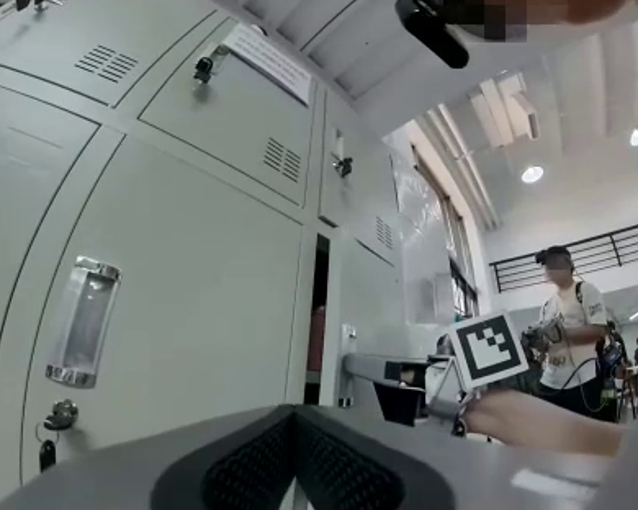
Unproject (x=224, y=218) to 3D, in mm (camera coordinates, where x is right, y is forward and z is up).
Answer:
(-110, 280, 45)

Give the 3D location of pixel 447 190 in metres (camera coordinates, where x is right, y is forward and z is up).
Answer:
(2.948, 5.404, 1.529)

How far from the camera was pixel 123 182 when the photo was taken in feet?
0.674

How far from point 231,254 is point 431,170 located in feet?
18.250

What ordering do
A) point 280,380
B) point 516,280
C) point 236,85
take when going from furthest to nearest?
point 516,280
point 236,85
point 280,380

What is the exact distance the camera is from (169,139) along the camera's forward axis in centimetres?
25.5

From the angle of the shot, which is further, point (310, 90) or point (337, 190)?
point (310, 90)

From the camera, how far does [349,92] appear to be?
1.641m

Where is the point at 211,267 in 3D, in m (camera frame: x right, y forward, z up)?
(-0.115, 0.250, -0.012)

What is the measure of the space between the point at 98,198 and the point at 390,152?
2.597ft

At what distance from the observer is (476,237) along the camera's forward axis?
570.5 centimetres

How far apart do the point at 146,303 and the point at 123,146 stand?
17.3 centimetres

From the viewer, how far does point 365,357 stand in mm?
266

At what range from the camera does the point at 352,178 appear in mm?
527

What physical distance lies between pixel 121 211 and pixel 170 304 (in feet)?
0.341

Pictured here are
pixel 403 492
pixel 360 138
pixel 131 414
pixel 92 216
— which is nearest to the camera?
pixel 403 492

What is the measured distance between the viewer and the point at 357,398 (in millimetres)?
293

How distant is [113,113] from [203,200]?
151mm

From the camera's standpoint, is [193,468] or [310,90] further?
[310,90]

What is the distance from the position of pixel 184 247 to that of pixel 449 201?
6567 millimetres

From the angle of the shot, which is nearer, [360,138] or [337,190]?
[337,190]

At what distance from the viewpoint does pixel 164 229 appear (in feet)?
0.736

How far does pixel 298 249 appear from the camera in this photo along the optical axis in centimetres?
35.2
